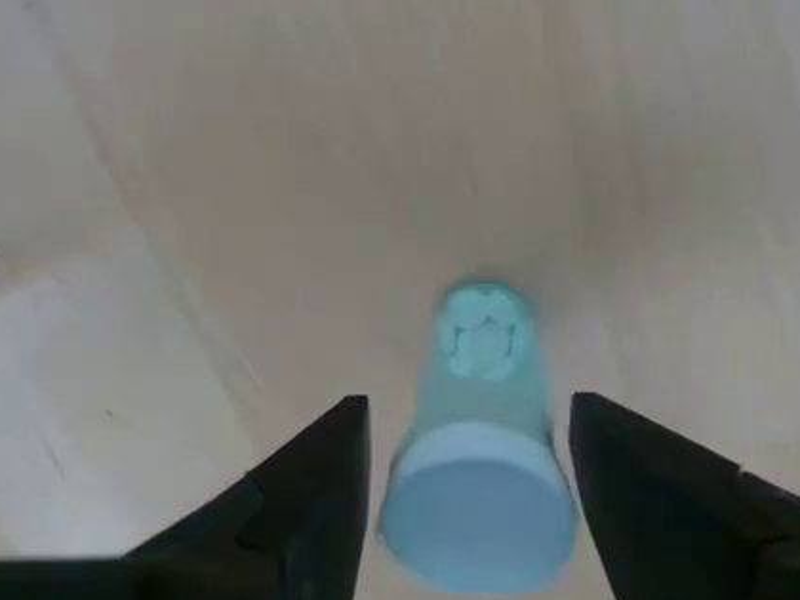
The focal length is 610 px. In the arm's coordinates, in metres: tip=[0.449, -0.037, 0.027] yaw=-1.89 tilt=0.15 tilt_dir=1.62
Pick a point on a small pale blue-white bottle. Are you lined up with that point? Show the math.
Small pale blue-white bottle: pixel (475, 458)
Spot straight below the gripper: (477, 424)
Offset right in the picture ≈ 0.001 m
Offset up in the picture ≈ 0.011 m, ignoring height (the point only appears below the landing spot because of the viewpoint)
Picture right, in the arm's axes = (cos(yaw), sin(yaw)) = (cos(-1.89), sin(-1.89)) = (-0.314, -0.949)
Picture up, in the arm's axes = (-sin(yaw), cos(yaw)) = (0.949, -0.314)
Move = offset right · picture right + offset up · picture up = 0.001 · (-0.314, -0.949) + 0.011 · (0.949, -0.314) = (0.010, -0.004) m
Target = tip + move = (0.449, -0.037) + (0.010, -0.004) = (0.459, -0.041) m
Distance to move = √(0.010² + (-0.004)²) = 0.011 m
Lined up (within 0.02 m)? 0.011 < 0.02, so yes
